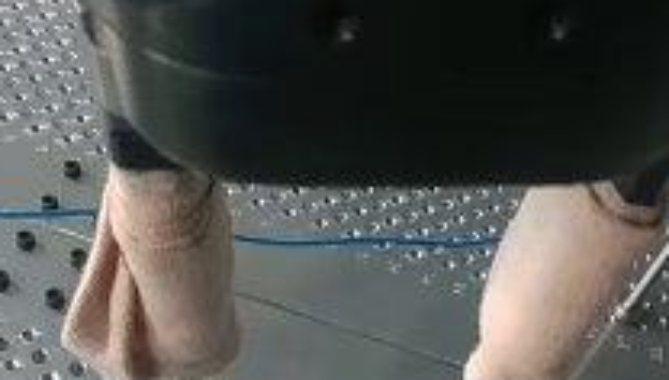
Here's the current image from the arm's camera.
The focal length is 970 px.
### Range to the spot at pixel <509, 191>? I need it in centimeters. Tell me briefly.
Somewhere near 63.9 cm.

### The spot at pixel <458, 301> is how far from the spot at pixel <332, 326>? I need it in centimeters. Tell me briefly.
Straight line: 7.9 cm.

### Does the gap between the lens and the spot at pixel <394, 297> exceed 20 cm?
Yep.

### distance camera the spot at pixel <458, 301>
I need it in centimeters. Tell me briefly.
Around 56.3 cm.

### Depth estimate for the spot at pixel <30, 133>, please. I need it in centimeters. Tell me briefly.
Roughly 58.5 cm from the viewpoint.

